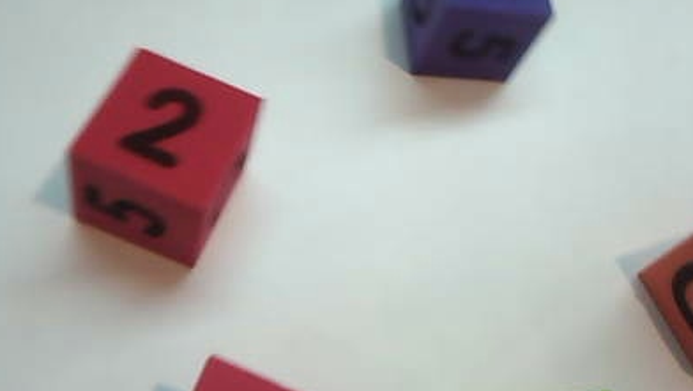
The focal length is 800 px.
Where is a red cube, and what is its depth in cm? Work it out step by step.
Position in the image: (159, 154)
Opposite edges: (123, 238), (193, 72)
Apparent size = √((193 - 123)² + (238 - 72)²) = 180 px
Physical size ≈ 6.7 cm
Distance from the camera = focal length × physical size / apparent size = 800 × 6.7 / 180 = 29.8 cm
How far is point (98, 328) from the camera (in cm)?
28.7
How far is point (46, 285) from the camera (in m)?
0.291
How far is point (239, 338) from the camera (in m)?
0.296
